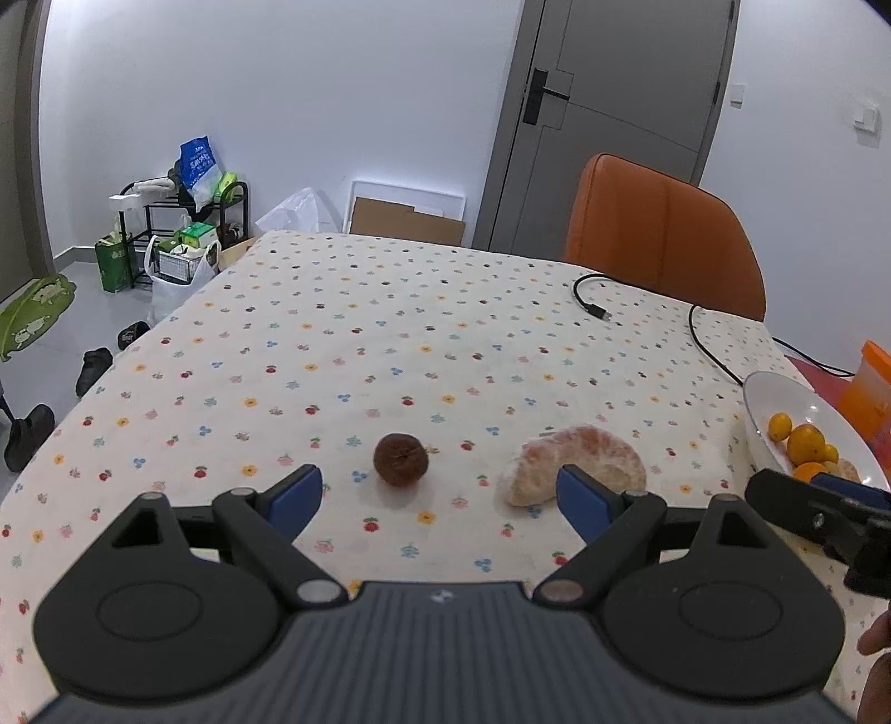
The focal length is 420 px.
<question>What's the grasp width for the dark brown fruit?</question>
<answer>1.0 in.</answer>
